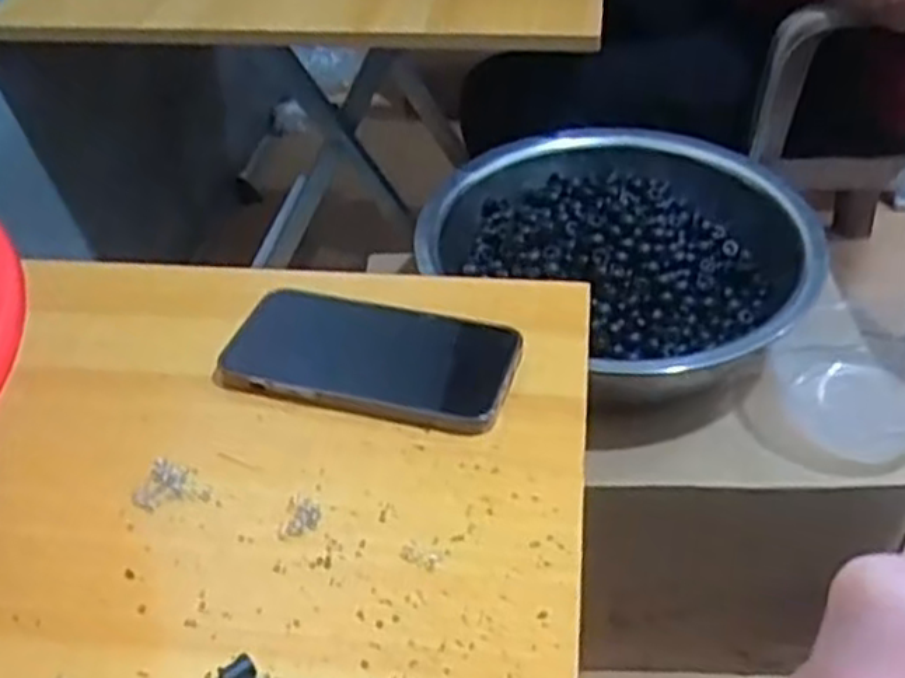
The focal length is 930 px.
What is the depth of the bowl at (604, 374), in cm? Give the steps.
Edges: (416, 268), (828, 268)
Physical size across the line of sight ≈ 36.9 cm
Size in the image = 828 − 416 = 412 px
Distance = focal length × physical size / size in the image = 930 × 36.9 / 412 = 83.3 cm
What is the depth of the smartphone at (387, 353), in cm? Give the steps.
Edges: (234, 334), (509, 387)
Physical size across the line of sight ≈ 14.6 cm
Size in the image = √((509 − 234)² + (387 − 334)²) = 280 px
Distance = focal length × physical size / size in the image = 930 × 14.6 / 280 = 48.5 cm
